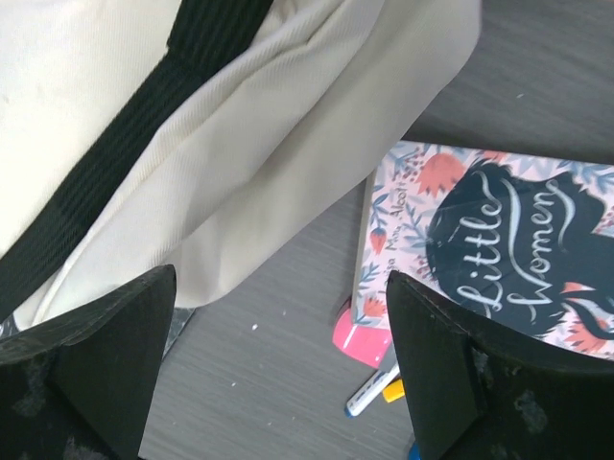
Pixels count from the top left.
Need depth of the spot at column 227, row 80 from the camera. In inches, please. 5.6 inches
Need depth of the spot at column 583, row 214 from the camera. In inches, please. 10.6 inches
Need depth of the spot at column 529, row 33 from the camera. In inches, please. 10.6 inches
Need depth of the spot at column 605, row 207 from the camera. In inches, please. 10.4 inches
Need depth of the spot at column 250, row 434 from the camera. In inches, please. 14.9 inches
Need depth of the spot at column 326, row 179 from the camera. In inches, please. 7.3 inches
